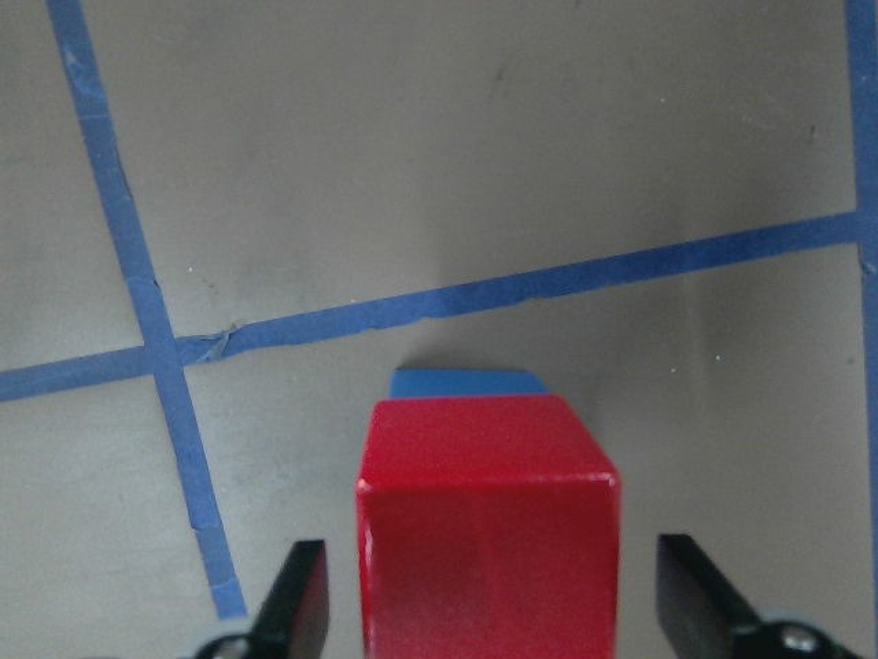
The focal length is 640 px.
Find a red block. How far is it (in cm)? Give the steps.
Pixel: (489, 494)
Edge pixels: (358, 527), (618, 527)
Span in the image = 618 - 358 = 260 px
Actual span ≈ 4.9 cm
Depth = focal length · actual span / span in the image = 640 · 4.9 / 260 = 12.1 cm
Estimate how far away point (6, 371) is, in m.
0.21
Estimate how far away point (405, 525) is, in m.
0.12
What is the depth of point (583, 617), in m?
0.13
